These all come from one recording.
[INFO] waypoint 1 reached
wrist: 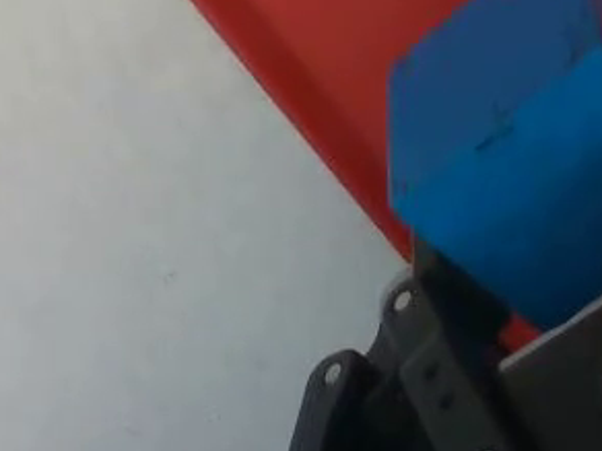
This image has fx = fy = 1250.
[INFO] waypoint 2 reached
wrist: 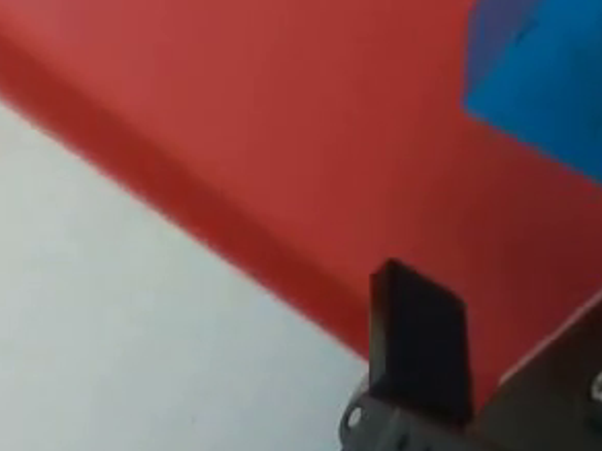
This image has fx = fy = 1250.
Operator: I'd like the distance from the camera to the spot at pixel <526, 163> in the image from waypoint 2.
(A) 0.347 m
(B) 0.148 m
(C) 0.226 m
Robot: (A) 0.347 m
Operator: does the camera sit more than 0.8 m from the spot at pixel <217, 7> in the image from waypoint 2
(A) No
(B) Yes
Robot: (A) No
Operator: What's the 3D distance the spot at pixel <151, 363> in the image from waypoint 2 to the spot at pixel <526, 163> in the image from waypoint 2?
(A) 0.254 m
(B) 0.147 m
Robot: (B) 0.147 m
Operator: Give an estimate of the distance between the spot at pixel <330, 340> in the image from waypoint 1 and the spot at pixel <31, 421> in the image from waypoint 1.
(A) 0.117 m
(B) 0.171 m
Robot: (A) 0.117 m
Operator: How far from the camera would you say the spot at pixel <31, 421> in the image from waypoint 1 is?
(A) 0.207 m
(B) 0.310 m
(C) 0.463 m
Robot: (C) 0.463 m
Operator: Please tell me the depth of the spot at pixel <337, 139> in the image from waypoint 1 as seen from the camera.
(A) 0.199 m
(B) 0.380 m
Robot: (B) 0.380 m
